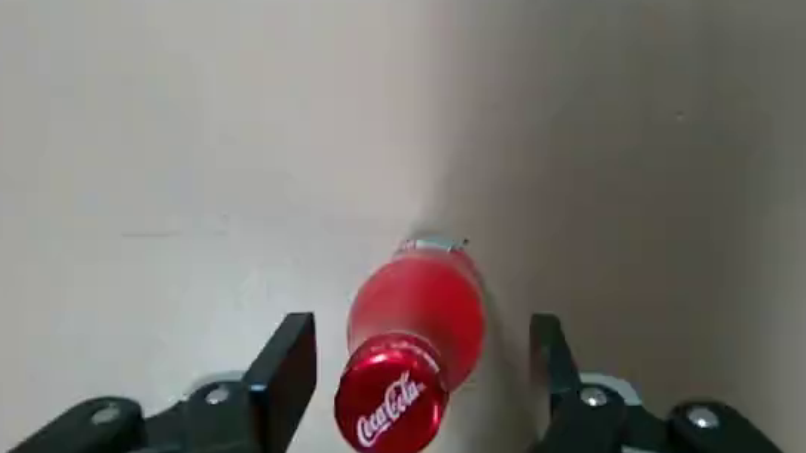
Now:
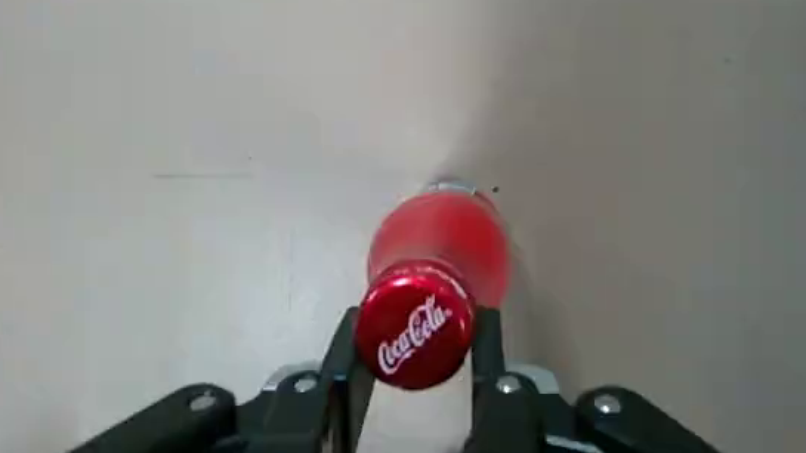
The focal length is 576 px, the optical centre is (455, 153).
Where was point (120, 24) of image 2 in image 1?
[97, 80]
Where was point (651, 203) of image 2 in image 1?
[617, 253]
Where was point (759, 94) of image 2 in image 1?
[715, 147]
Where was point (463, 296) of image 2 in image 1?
[435, 369]
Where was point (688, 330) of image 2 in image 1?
[655, 376]
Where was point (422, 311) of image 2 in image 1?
[397, 386]
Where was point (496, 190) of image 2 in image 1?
[469, 242]
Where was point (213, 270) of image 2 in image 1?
[188, 324]
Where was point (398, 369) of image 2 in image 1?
[375, 441]
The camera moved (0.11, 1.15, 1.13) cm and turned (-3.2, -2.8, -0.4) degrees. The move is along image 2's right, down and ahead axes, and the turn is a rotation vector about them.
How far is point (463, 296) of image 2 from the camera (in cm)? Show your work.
In image 1: (435, 369)
Lens distortion: small
Corrected for the turn = (435, 369) rotated by (3.2, 2.8, 0.4) degrees = (462, 333)
Parallax in y = 333 − 296 = 37 px
Pixels from centre = 333 − 153 = 180 px
Depth = (focal length × move down − pixels from centre × move ahead) / parallax = (576 × 1.15 − 180 × 1.13) / 37 = (662.4 − 203.4) / 37 = 459 / 37 = 12.4 cm
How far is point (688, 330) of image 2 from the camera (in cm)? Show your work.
In image 1: (655, 376)
Lens distortion: small
Corrected for the turn = (655, 376) rotated by (3.2, 2.8, 0.4) degrees = (681, 345)
Parallax in y = 345 − 330 = 15 px
Pixels from centre = 345 − 153 = 192 px
Depth = (focal length × move down − pixels from centre × move ahead) / parallax = (576 × 1.15 − 192 × 1.13) / 15 = (662.4 − 216.96) / 15 = 445.44 / 15 = 29.7 cm
